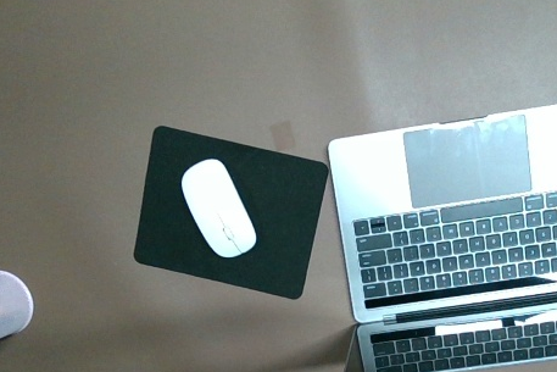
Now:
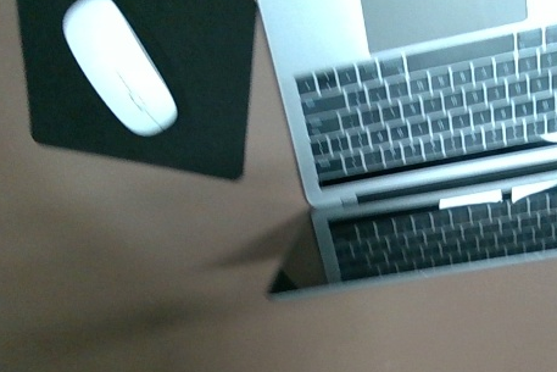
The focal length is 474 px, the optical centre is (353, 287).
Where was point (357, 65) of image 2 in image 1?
[403, 216]
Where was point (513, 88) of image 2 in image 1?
[523, 237]
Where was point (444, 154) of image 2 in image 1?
[469, 284]
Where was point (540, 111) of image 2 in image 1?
[545, 255]
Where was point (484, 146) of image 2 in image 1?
[501, 280]
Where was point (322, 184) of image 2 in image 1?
[368, 305]
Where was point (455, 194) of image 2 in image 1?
[478, 315]
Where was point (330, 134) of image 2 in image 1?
[378, 267]
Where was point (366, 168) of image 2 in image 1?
[405, 293]
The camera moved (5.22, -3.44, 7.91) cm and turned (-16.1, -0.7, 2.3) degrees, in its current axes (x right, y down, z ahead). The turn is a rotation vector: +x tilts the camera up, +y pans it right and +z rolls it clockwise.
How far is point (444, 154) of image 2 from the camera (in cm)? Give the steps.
Match in image 1: (469, 284)
Lens distortion: small
Without the rotation = (469, 284) rotated by (16.1, 0.7, -2.3) degrees = (477, 142)
Shift in x = 477 − 444 = 33 px
Pixels from centre = 477 − 353 = 124 px
Depth = (focal length × move right − pixels from centre × move ahead) ÷ shift = (474 × 5.22 − 124 × 7.91) ÷ 33 = (2474.28 − 980.84) ÷ 33 = 1493.44 ÷ 33 = 45.3 cm
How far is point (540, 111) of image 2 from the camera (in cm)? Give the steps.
Match in image 1: (545, 255)
Lens distortion: small
Without the rotation = (545, 255) rotated by (16.1, 0.7, -2.3) degrees = (560, 106)
Shift in x = 560 − 540 = 20 px
Pixels from centre = 560 − 353 = 207 px
Depth = (focal length × move right − pixels from centre × move ahead) ÷ shift = (474 × 5.22 − 207 × 7.91) ÷ 20 = (2474.28 − 1637.37) ÷ 20 = 836.91 ÷ 20 = 41.8 cm
